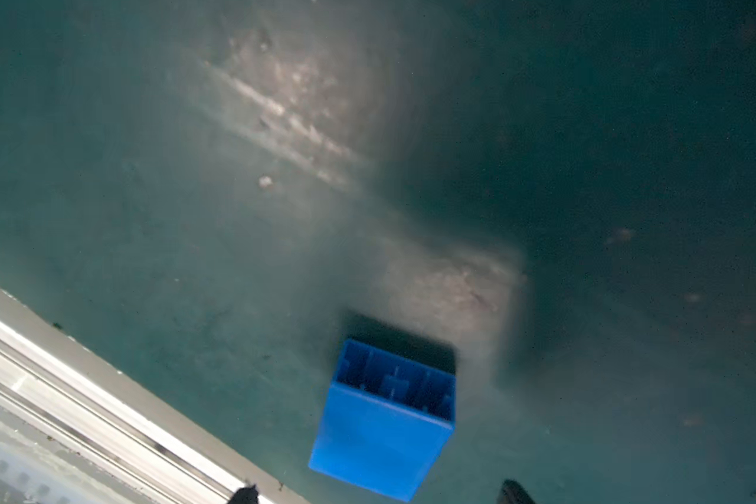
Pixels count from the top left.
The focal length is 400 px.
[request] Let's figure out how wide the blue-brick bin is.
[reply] 3 cm
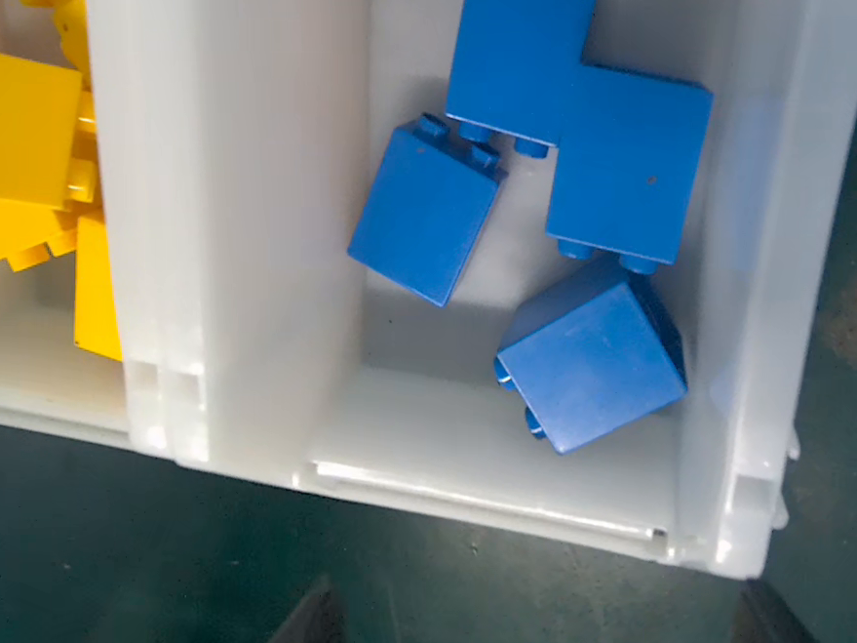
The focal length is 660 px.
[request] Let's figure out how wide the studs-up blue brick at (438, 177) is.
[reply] 3 cm
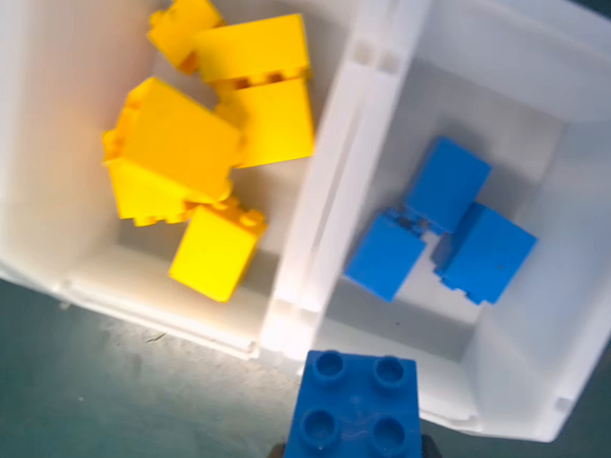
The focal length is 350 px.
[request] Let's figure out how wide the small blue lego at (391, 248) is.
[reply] 3 cm
